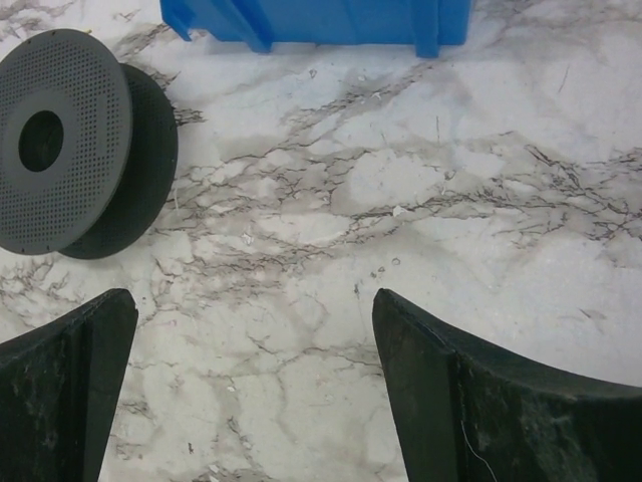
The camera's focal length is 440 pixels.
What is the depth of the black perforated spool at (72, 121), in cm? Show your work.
Physical size ≈ 18.7 cm
Edge pixels: (62, 252), (80, 32)
Size in pixels = √((80 − 62)² + (252 − 32)²) = 221 px
Depth = focal length × physical size ÷ size in pixels = 440 × 18.7 ÷ 221 = 37.2 cm
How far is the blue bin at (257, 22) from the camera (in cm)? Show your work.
Physical size ≈ 22.6 cm
Edge pixels: (173, 29), (466, 29)
Size in pixels = 466 − 173 = 293 px
Depth = focal length × physical size ÷ size in pixels = 440 × 22.6 ÷ 293 = 33.9 cm
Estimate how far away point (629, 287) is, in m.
0.263
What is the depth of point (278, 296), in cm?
34.9
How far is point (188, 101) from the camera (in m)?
0.399
